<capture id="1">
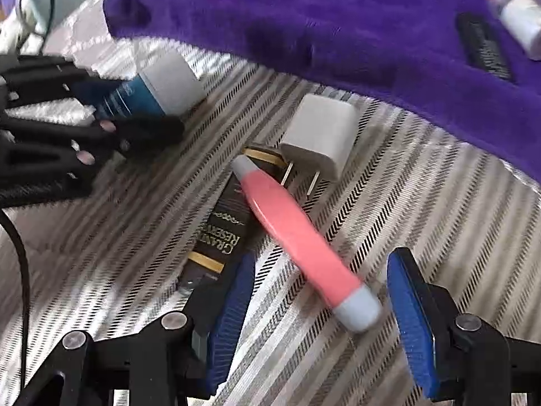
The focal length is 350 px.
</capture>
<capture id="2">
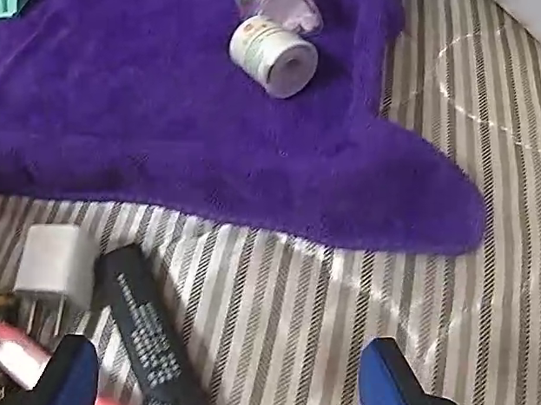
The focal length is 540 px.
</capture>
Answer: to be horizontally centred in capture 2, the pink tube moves right.
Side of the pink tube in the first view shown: right.
